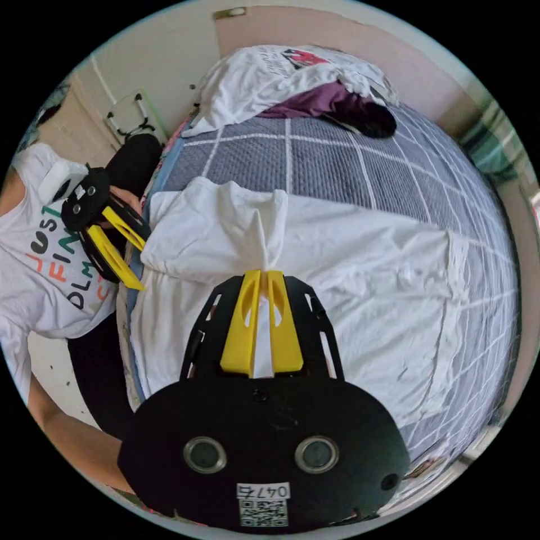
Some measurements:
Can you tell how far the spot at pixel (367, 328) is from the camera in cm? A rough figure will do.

18

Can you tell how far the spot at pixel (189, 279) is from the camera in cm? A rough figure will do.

19

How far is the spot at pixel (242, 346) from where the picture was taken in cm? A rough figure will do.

7

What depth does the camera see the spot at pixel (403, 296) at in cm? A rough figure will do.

19

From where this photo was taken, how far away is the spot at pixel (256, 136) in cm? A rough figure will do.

24

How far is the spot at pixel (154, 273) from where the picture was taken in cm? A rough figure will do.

20

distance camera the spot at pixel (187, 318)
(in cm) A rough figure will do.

19

